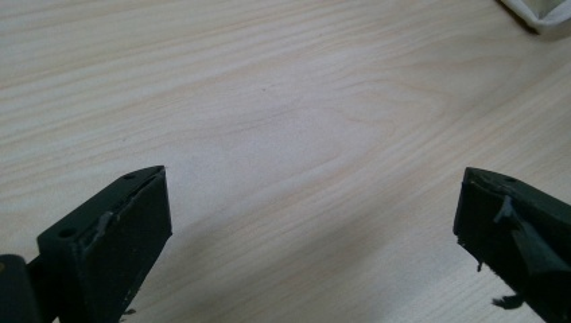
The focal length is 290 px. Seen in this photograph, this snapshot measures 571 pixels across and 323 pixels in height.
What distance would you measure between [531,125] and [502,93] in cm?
2.2

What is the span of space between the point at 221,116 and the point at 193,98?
0.052 feet

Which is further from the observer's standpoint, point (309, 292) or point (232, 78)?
point (232, 78)

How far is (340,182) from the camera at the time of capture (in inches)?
5.03

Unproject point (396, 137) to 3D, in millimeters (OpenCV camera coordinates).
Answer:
(53, -11, 140)

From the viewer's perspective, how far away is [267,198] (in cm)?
12.2

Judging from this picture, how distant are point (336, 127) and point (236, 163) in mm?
49

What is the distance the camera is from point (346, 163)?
13.2cm

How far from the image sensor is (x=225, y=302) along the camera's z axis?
10.6 cm

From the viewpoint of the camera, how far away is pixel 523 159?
0.471 feet

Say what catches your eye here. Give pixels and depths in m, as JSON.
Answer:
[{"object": "bag", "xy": [539, 15], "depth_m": 0.178}]

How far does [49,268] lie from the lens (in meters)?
0.056

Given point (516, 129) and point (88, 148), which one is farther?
point (516, 129)

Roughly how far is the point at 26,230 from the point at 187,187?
0.193 ft

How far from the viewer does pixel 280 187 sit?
4.88 inches

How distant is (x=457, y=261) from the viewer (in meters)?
0.121

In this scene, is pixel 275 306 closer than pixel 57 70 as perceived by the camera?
Yes

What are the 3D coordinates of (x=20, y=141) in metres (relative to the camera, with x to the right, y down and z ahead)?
(-0.108, -0.008, 0.118)
